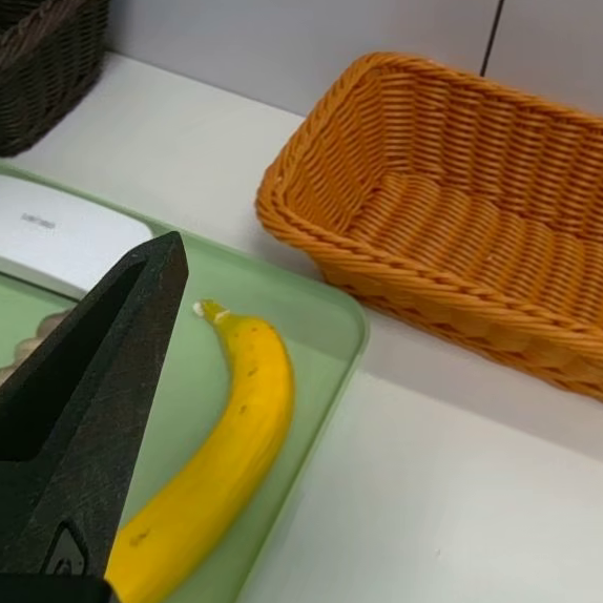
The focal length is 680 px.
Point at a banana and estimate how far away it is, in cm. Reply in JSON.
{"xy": [178, 526], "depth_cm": 31.3}
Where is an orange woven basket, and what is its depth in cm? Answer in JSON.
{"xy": [504, 216], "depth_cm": 50.7}
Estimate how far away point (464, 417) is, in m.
0.409
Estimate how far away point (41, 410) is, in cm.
8.3
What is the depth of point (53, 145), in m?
0.513
